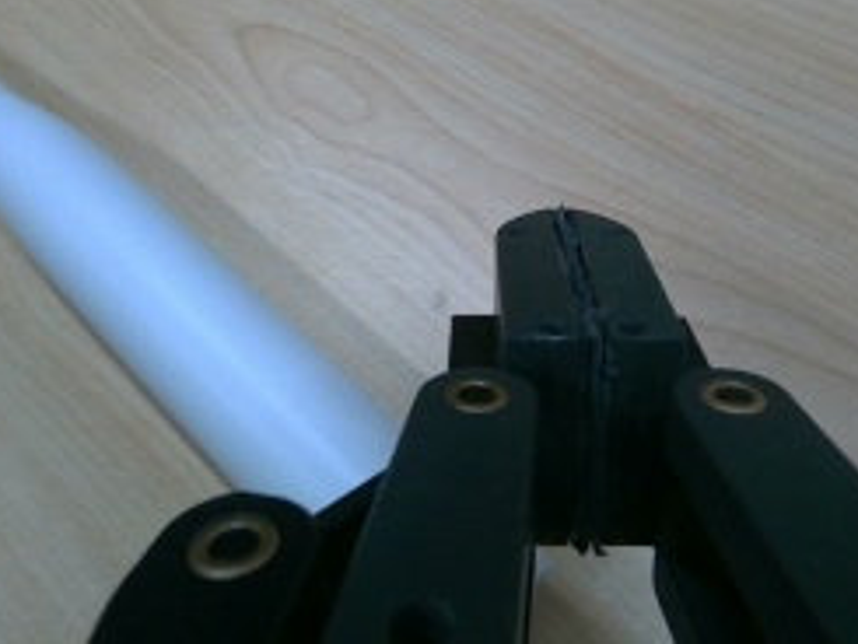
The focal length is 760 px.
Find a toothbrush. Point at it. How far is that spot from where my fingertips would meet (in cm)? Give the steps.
Where the fingertips would meet: pixel (555, 267), depth ≈ 11.2 cm
Toothbrush: pixel (110, 278), depth ≈ 14.4 cm
Forward = object depth − fingertip depth = 14.4 − 11.2 = 3.2 cm
Right of the fingertips ≈ -8.2 cm
Down from the fingertips ≈ 0.4 cm
Total distance = √(forward² + right² + down²) = √(3.2² + (-8.2)² + 0.4²) = 8.8 cm
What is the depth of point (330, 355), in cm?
14.7
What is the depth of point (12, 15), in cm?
19.7
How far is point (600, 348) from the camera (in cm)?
7.8
